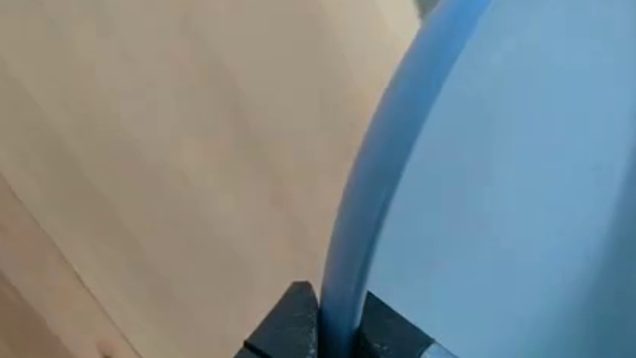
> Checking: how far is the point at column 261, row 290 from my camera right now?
8.9 inches
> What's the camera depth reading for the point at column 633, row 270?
6.8 inches
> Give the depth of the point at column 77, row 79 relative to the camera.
6.8 inches
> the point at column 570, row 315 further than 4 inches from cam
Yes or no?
yes
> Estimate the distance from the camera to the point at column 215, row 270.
8.3 inches
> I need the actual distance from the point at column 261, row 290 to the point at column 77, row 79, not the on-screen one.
4.6 inches
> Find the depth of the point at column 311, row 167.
9.2 inches
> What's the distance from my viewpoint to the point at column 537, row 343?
6.2 inches
